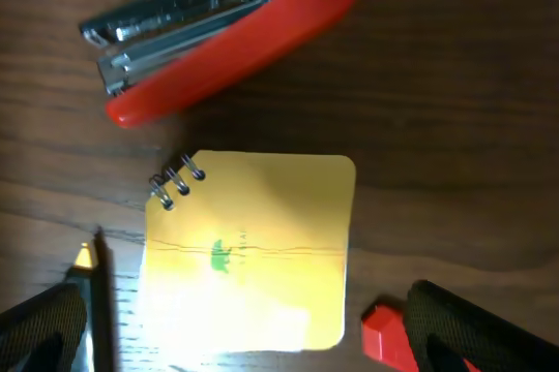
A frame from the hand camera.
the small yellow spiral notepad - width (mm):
87
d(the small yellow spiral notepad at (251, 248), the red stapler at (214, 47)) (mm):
81
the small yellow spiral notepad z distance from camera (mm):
143
